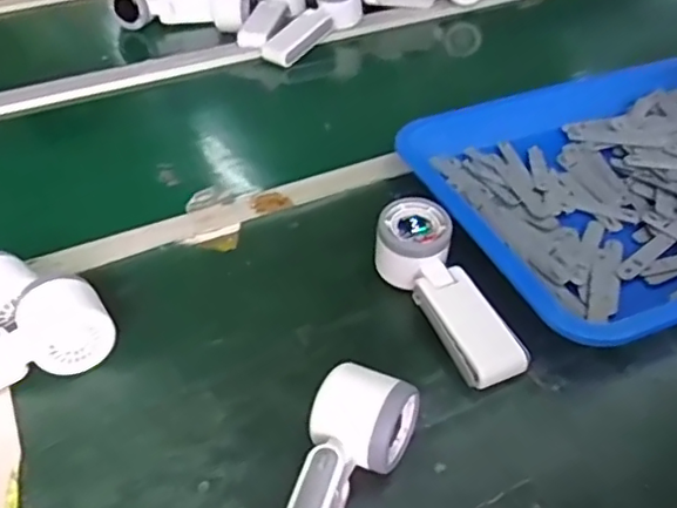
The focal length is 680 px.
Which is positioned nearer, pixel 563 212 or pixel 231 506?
pixel 231 506

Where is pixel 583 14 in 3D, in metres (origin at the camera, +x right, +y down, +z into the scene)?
(0.381, -0.365, 1.080)

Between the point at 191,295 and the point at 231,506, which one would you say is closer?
the point at 231,506

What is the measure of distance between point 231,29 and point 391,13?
9.24 inches

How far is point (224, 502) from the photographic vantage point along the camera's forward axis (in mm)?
413

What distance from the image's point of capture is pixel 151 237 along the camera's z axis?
623 millimetres

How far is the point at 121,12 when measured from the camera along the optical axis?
1011 mm

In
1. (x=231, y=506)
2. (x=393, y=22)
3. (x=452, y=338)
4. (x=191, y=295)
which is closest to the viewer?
(x=231, y=506)

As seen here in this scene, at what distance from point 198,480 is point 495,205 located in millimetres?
348

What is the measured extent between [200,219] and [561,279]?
0.330 metres

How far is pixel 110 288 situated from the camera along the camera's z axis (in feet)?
1.806

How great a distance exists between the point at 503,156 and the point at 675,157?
0.524 ft

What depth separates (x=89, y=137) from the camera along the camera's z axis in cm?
131.3

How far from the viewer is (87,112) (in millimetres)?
1284

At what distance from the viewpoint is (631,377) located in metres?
0.479

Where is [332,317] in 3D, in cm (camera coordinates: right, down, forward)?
(-0.4, 5.3, 54.5)

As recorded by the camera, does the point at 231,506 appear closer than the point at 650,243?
Yes

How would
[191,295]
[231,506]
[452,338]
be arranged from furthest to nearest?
1. [191,295]
2. [452,338]
3. [231,506]

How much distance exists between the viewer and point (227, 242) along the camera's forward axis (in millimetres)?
624

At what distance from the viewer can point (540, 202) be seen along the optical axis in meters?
0.603

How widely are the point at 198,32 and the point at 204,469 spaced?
0.742m

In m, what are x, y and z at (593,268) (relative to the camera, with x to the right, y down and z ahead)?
(0.209, 0.013, 0.551)

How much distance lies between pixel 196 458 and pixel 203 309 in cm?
14.5
